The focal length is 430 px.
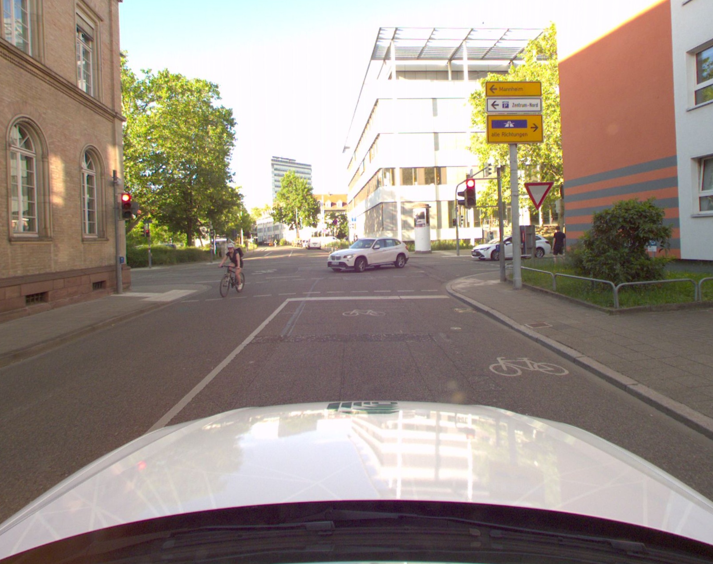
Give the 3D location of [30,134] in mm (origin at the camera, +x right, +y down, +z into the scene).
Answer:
(-7963, -3557, 10230)

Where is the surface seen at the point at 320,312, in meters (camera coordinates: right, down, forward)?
(-0.75, 0.60, 9.32)

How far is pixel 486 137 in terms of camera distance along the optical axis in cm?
1054

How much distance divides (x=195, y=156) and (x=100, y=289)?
23536 millimetres

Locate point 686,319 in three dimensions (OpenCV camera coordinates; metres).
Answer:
(5.14, 0.55, 6.81)

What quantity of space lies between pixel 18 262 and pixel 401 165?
40534 millimetres

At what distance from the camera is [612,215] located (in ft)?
27.8

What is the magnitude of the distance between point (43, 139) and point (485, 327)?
11.3 metres

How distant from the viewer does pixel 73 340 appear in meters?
8.05

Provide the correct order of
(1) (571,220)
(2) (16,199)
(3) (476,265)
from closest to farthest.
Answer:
(2) (16,199) < (1) (571,220) < (3) (476,265)

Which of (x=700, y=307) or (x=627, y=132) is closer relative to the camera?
(x=700, y=307)

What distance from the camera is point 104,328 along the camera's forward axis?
29.9 ft

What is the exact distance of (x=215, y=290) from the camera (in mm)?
15032

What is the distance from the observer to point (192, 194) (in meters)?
44.0

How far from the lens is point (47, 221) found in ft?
35.1

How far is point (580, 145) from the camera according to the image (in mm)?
15555

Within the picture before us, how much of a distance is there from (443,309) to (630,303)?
346 centimetres

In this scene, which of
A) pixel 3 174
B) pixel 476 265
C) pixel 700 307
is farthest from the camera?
pixel 476 265

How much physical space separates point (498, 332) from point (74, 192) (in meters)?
11.6

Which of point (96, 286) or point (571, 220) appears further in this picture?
point (571, 220)

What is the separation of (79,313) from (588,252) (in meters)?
11.5

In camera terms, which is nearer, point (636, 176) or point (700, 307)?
point (700, 307)

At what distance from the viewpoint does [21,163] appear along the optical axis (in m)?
10.2
